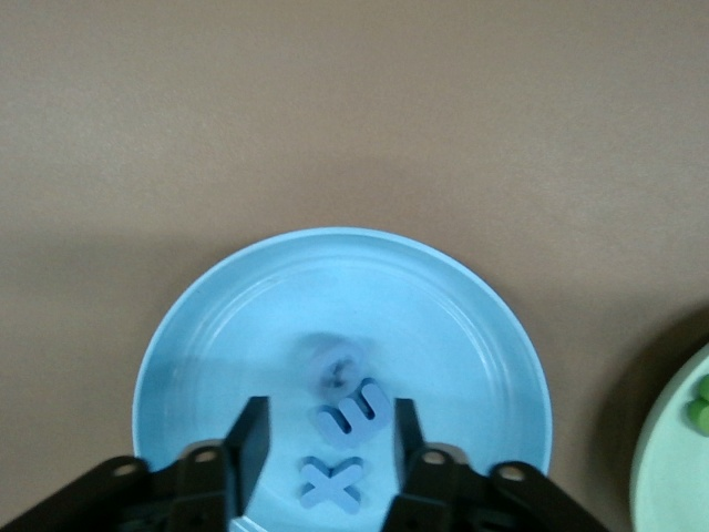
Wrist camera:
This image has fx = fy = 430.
<question>What is the true 3D distance from the surface at 401,515 to the surface at 536,100 in cm?</question>
<answer>19.6</answer>
<question>Camera-to-surface at 401,515 range in cm?</question>
<answer>8.6</answer>
<question>In three-dimensional space, how far apart are the surface at 81,454 and the surface at 76,354 in cm?</question>
<answer>5.7</answer>
